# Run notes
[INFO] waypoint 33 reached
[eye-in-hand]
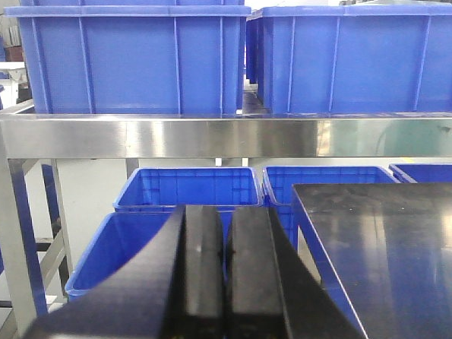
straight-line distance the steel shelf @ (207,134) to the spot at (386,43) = 30.8 centimetres.
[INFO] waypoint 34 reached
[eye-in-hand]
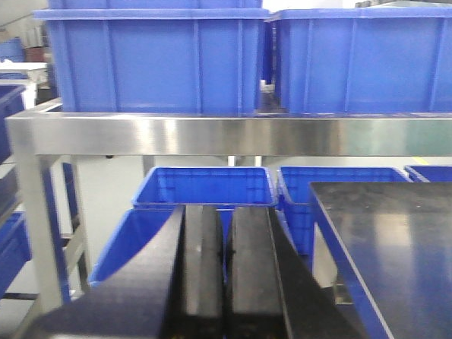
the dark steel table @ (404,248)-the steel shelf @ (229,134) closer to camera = The dark steel table.
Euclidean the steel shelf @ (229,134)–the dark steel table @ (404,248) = 27.0 centimetres.
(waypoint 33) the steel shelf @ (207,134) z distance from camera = 53.9 centimetres.
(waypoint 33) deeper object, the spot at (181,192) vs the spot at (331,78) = The spot at (181,192).
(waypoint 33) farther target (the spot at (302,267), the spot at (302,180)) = The spot at (302,180).
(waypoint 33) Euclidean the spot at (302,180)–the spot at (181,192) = 41.4 centimetres.
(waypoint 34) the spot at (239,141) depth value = 56.6 centimetres.
